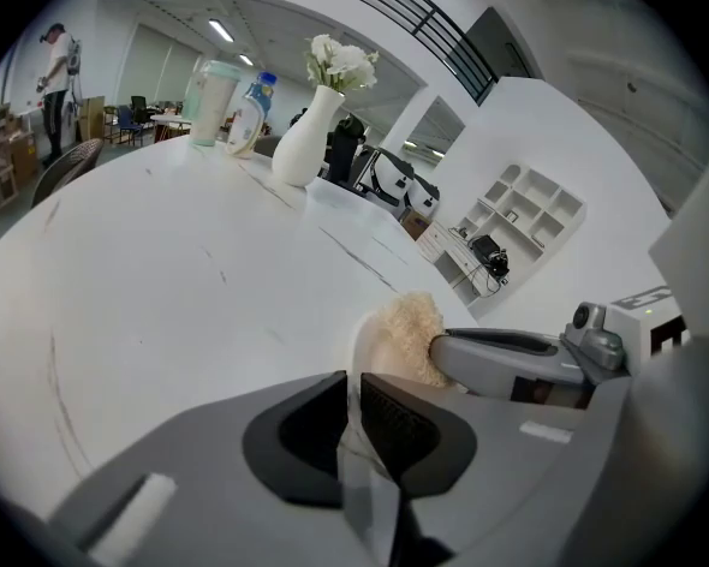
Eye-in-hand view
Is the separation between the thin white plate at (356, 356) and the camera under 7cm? nope
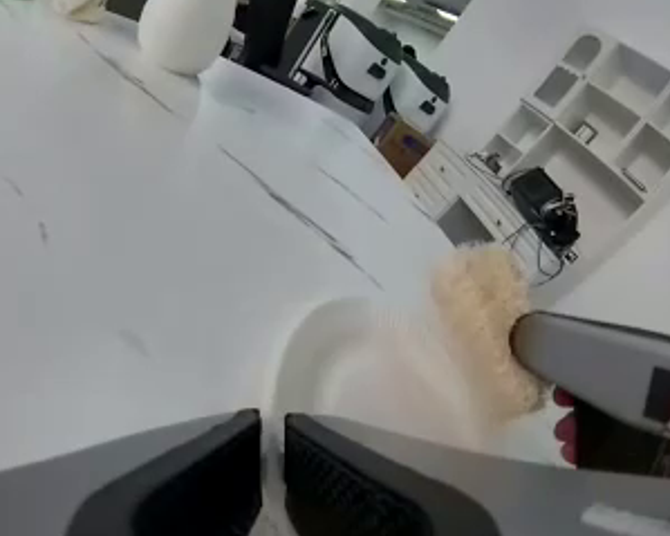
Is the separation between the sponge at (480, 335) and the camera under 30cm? yep
